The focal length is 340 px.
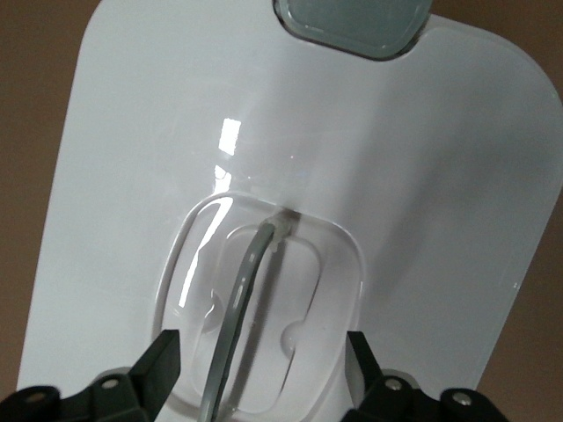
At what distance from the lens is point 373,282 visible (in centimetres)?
21.8

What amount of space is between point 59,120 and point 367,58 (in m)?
0.209

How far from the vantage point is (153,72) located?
210 millimetres

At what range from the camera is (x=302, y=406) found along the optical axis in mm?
238

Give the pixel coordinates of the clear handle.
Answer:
(242, 299)

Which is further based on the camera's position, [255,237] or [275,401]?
[275,401]

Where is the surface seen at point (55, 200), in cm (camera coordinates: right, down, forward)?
(-15.9, -1.0, 23.5)

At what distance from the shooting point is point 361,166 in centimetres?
20.6

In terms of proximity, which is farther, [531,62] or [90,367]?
[90,367]

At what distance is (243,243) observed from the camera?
0.221 meters

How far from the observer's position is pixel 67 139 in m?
0.225

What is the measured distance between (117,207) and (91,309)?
0.081 m

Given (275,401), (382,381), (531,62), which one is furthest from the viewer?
(275,401)

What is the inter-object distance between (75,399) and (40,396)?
0.036 ft

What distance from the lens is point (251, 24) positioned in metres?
0.198

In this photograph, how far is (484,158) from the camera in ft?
0.656

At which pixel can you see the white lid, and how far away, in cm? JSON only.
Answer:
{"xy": [422, 176], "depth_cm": 20.4}

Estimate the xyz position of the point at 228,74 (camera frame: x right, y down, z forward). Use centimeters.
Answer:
(-3.4, -8.5, 20.5)

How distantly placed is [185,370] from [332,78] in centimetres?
22.2
